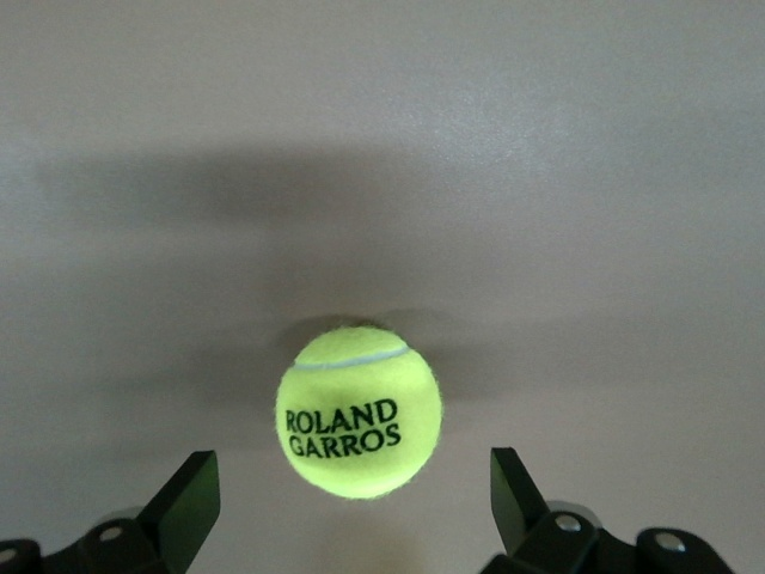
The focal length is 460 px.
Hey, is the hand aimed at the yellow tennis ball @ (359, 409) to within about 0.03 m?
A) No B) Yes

B

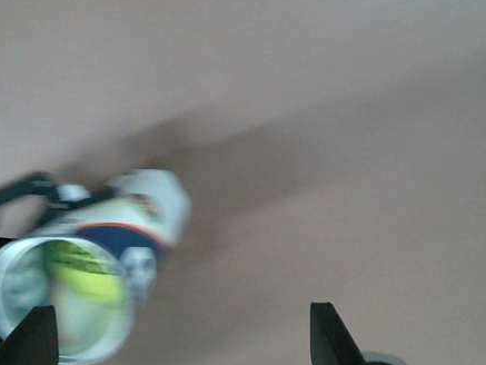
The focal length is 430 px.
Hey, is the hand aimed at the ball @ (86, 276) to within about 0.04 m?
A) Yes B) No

B

